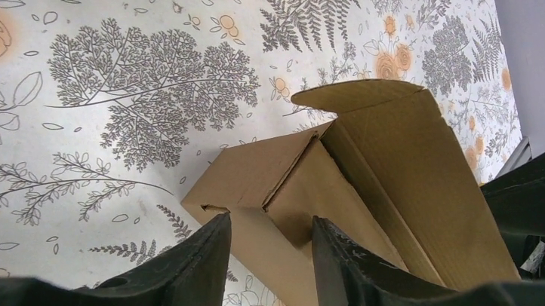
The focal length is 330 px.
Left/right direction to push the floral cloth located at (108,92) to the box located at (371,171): right.
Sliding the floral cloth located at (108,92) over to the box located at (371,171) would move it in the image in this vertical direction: down.
